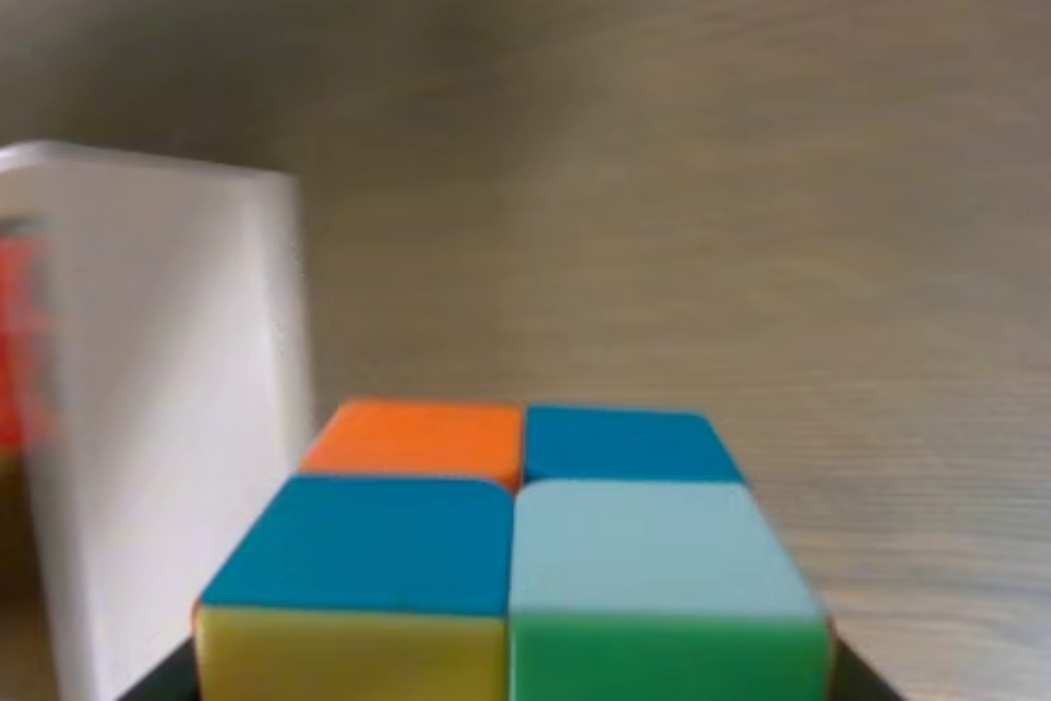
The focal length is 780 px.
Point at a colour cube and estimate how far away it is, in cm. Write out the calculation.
Position in the image: (509, 591)
Edges: (212, 582), (802, 582)
Span in the image = 802 - 212 = 590 px
Real span ≈ 5.2 cm
Distance from the camera = focal length × real span / span in the image = 780 × 5.2 / 590 = 6.9 cm
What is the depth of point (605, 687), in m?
0.064
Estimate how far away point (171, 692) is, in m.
0.065
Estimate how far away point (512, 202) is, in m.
0.262
